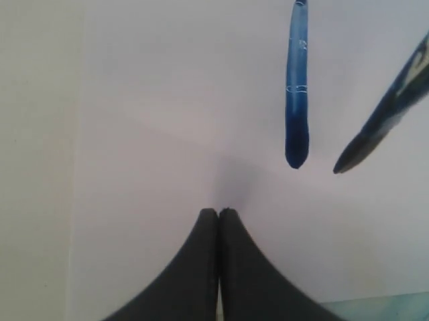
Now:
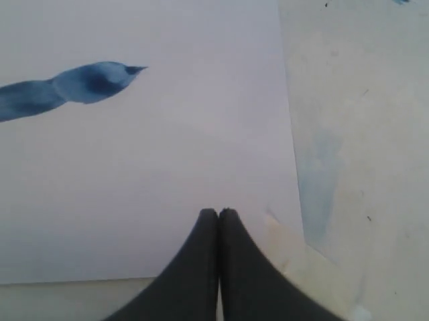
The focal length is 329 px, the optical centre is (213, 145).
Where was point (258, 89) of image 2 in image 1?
out of view
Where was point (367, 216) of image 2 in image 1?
out of view
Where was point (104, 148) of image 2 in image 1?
out of view
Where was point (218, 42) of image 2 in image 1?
out of view
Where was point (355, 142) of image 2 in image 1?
out of view
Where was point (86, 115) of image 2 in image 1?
out of view
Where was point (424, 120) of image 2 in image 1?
out of view
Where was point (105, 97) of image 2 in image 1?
out of view
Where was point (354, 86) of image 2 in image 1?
out of view
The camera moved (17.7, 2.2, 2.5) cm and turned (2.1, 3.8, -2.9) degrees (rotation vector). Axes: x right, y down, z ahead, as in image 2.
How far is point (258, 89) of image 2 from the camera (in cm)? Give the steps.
Same point in image 1: out of view, so can't triangulate
Depth by eye ≈ 19.6 cm
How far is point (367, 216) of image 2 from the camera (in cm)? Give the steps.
Same point in image 1: out of view, so can't triangulate
Depth by eye ≈ 18.6 cm
